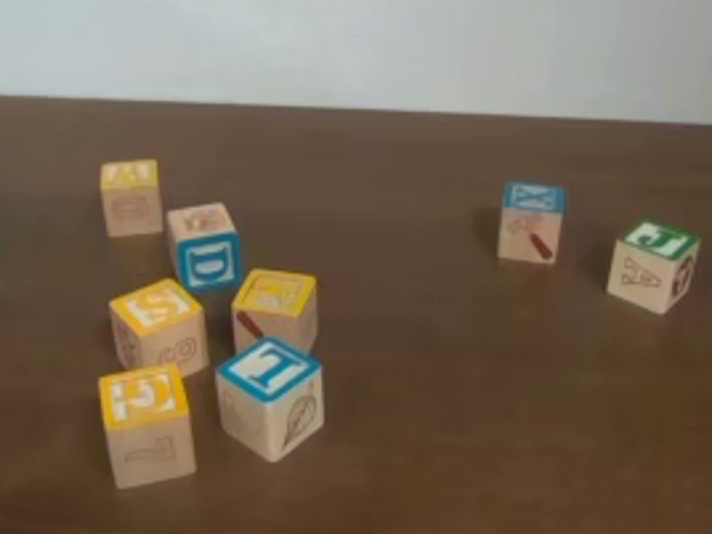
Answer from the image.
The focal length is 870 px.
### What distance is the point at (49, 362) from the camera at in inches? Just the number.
15.2

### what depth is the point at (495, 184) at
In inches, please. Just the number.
21.0

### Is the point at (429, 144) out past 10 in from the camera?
Yes.

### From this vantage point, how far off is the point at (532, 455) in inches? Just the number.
13.5

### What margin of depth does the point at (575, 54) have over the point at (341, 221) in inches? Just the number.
3.8

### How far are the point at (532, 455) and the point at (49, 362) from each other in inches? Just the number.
8.4

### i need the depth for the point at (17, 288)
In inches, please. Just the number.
17.1

